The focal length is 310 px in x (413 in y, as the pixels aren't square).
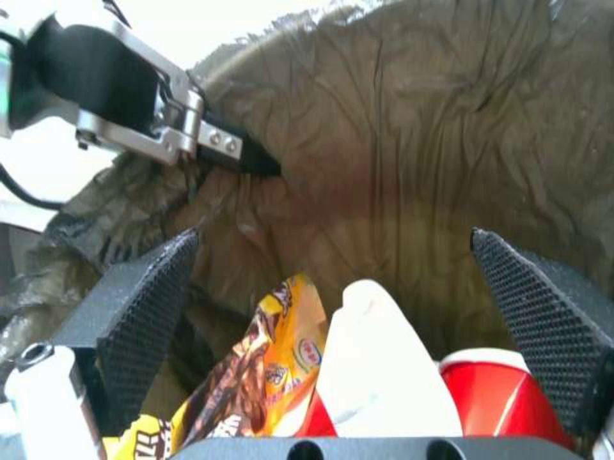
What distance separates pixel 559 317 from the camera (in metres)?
0.081

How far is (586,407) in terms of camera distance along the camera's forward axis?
0.073 metres

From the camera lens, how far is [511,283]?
0.325 ft

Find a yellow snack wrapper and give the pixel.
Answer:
(272, 367)

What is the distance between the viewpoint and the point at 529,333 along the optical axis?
9.1 cm

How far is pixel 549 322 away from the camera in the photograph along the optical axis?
8.4 cm

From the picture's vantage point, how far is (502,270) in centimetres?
10.4

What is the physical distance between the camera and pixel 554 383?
3.24 inches
